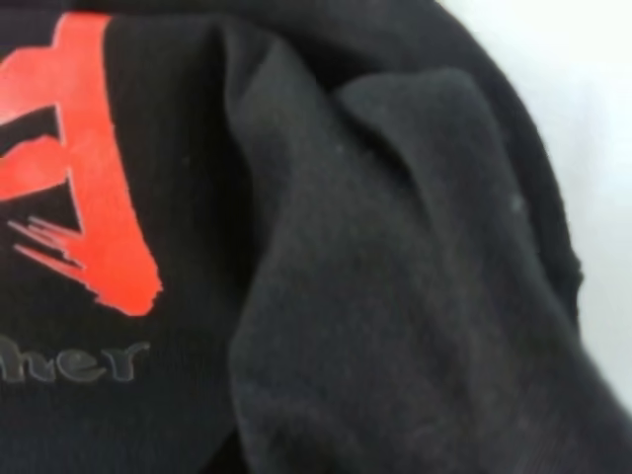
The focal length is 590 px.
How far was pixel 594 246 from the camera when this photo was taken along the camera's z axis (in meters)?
0.115

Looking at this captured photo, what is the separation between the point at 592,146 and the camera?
0.109 metres

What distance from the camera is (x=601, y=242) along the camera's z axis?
0.375 feet

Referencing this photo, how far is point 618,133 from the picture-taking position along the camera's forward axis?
108mm

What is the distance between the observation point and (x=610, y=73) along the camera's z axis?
106 millimetres

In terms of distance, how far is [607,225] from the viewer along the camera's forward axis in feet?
0.372

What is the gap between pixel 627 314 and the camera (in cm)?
11.8

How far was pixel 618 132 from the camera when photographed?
0.108 metres

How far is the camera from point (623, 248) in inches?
4.50
